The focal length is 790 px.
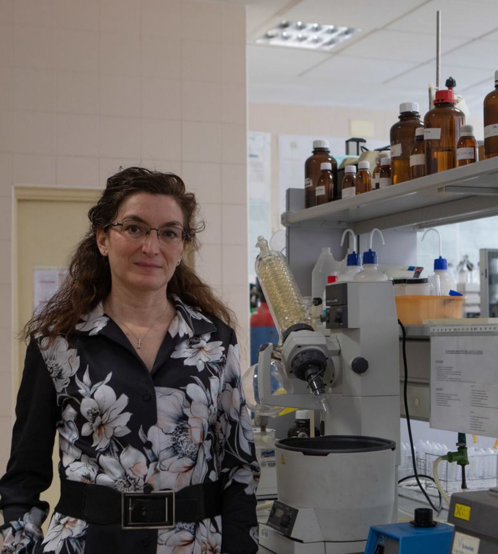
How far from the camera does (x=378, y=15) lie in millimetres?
4244

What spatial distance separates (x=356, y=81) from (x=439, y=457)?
3961mm

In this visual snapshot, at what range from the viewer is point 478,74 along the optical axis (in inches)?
207

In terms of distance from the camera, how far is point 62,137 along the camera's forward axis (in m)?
3.87

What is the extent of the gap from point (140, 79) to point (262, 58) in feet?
3.78

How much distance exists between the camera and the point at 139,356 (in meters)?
1.53

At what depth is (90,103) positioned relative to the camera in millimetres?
3924

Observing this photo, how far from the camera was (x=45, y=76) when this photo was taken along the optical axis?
12.6 ft

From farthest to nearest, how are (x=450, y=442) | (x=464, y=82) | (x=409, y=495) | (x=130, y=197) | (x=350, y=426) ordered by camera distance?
(x=464, y=82) → (x=450, y=442) → (x=409, y=495) → (x=350, y=426) → (x=130, y=197)

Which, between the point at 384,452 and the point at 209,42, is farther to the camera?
the point at 209,42

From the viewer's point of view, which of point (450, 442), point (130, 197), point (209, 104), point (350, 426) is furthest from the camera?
point (209, 104)

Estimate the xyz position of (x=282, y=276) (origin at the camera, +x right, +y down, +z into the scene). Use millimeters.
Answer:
(100, -1, 2371)

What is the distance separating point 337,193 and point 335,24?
7.19 ft

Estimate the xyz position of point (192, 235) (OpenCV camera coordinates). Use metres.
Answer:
(-0.12, -0.09, 1.66)

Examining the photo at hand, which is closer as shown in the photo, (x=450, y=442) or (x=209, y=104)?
(x=450, y=442)

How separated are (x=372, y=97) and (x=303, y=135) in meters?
0.56

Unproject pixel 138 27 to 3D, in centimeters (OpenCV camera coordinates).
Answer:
(-56, -125, 402)

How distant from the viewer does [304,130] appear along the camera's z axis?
5863mm

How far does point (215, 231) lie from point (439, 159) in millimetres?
2259

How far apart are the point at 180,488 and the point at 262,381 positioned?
491mm

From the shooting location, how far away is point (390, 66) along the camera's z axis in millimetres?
5090

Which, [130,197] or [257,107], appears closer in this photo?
[130,197]

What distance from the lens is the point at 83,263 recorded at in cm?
168
